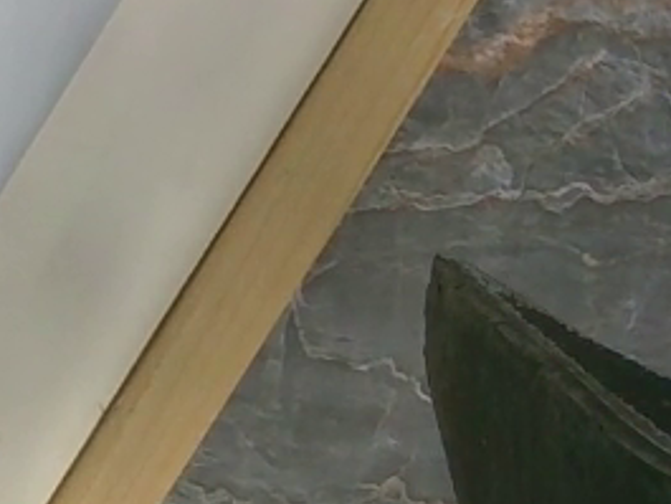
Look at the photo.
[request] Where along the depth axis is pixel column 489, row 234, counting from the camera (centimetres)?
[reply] Looks like 23.3 cm.
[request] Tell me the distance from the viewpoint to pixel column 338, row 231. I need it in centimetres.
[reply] Maybe 21.8 cm.
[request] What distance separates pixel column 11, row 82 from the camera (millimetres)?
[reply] About 184 mm from the camera.
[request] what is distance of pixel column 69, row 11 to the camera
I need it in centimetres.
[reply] Maybe 18.5 cm.
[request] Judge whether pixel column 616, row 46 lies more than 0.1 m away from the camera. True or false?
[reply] True.
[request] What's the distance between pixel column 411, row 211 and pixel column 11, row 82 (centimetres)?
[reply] ~8.4 cm
